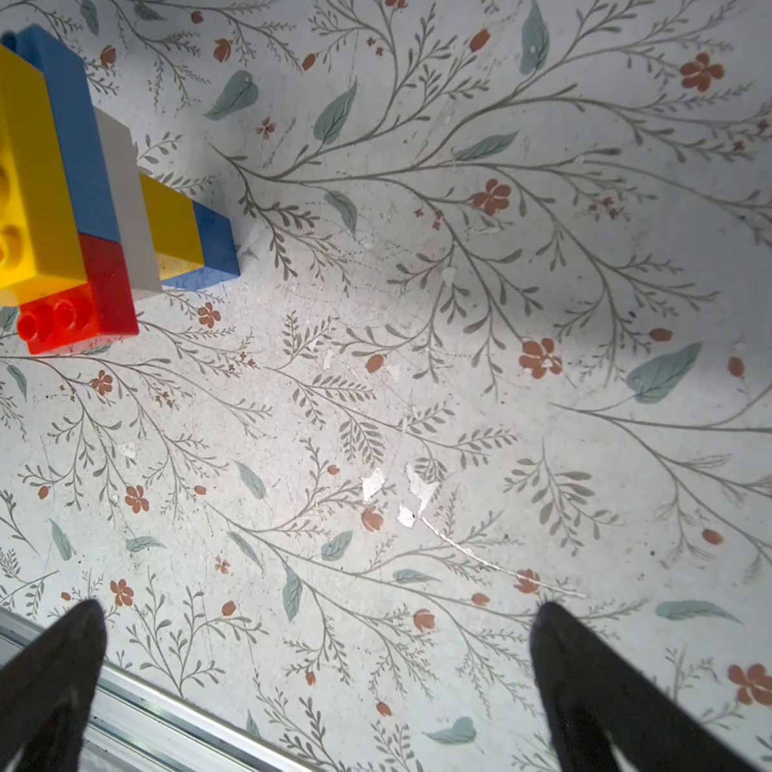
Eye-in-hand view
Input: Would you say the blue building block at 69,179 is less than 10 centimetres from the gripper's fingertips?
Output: Nope
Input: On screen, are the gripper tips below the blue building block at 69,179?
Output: Yep
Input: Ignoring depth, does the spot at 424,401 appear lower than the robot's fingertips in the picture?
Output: Nope
